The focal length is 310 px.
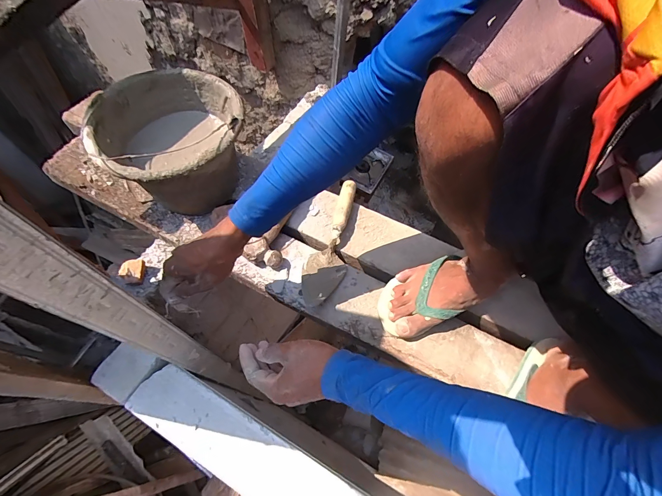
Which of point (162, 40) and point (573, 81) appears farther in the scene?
point (162, 40)

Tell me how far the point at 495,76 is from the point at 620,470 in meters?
0.263

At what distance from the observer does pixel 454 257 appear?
1.897ft

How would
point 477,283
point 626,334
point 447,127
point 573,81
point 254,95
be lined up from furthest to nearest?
1. point 254,95
2. point 477,283
3. point 626,334
4. point 447,127
5. point 573,81

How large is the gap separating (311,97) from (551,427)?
2.974 ft

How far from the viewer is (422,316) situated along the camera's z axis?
51.9 centimetres

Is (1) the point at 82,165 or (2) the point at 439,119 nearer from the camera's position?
(2) the point at 439,119

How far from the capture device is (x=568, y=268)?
32.0cm

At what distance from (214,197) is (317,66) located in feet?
1.845

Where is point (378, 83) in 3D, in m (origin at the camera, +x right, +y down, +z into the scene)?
(0.048, -0.166, 0.313)

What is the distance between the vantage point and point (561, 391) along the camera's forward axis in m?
0.432

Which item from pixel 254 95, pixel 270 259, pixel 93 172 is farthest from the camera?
pixel 254 95

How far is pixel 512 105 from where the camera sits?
0.568 ft

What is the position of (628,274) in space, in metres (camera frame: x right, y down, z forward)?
(0.234, 0.021, 0.243)

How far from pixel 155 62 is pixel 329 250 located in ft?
4.147

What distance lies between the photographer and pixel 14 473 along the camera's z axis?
3.736ft

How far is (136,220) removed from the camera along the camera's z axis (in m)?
0.616

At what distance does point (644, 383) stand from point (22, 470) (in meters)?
1.849

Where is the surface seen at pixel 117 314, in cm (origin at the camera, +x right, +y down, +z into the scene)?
(-17.1, 5.4, 24.7)

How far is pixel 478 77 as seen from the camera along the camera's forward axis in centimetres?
18.3

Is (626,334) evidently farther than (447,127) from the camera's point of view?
Yes

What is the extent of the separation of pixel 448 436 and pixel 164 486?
1913 mm

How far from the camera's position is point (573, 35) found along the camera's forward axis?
0.525 feet
